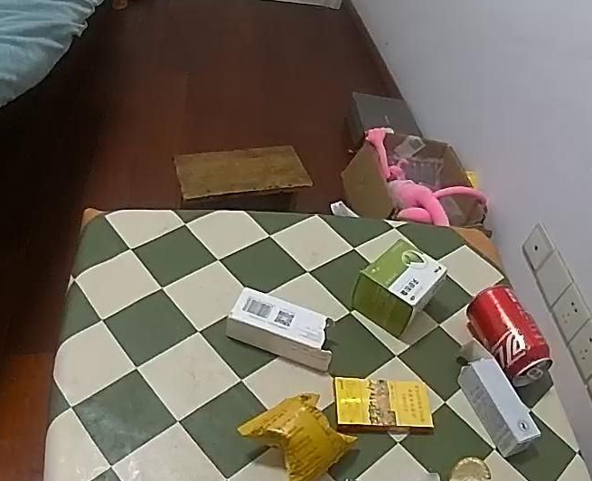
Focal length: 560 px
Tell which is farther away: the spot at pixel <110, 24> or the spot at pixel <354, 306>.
spot at pixel <110, 24>
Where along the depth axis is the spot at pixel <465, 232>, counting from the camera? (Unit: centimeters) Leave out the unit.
80.6
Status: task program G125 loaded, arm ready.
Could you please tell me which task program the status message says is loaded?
Task program G125.
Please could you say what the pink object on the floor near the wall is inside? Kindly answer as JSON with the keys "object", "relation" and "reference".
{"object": "pink object", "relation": "in", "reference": "open cardboard box"}
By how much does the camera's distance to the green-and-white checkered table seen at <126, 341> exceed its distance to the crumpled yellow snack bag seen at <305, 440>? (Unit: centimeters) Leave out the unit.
10.8
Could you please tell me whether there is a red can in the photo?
Yes, there is a red can in the photo.
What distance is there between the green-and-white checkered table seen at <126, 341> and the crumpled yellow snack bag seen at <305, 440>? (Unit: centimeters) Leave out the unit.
23.1
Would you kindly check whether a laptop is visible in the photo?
No, there is no laptop visible in the photo.
